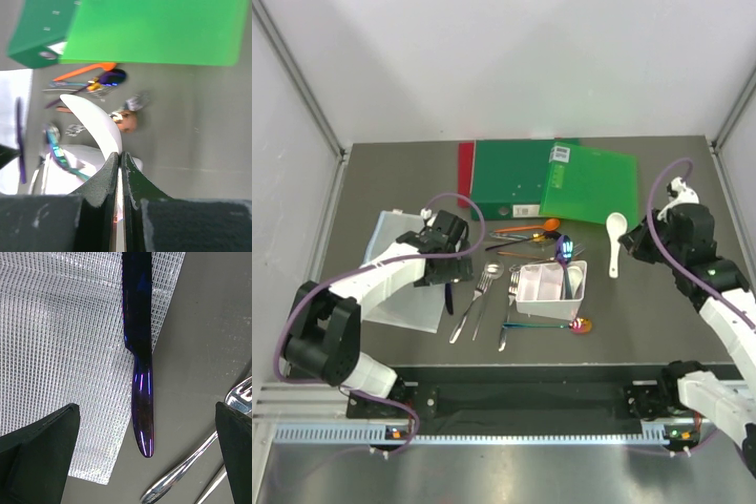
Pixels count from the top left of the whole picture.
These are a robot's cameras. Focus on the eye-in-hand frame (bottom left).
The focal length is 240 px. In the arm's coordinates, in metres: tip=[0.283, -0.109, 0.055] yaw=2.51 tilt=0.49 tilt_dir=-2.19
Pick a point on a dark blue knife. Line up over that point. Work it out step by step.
Dark blue knife: at (140, 352)
Spot straight below the gripper: (147, 385)
Gap right in the picture ~ -0.004 m
Gap up in the picture ~ 0.026 m
Picture right, in the arm's axes = (cos(yaw), sin(yaw)) = (cos(2.51), sin(2.51)) = (-0.807, 0.590)
Picture up, in the arm's axes = (-sin(yaw), cos(yaw)) = (-0.590, -0.807)
Move = gap right * picture right + gap up * picture up = -0.004 * (-0.807, 0.590) + 0.026 * (-0.590, -0.807) = (-0.012, -0.023) m
Target = tip + move = (0.283, -0.109) + (-0.012, -0.023) = (0.271, -0.132) m
Distance to move = sqrt((-0.012)**2 + (-0.023)**2) = 0.026 m
Lined up before moving (within 0.02 m)? 0.026 >= 0.02, so no
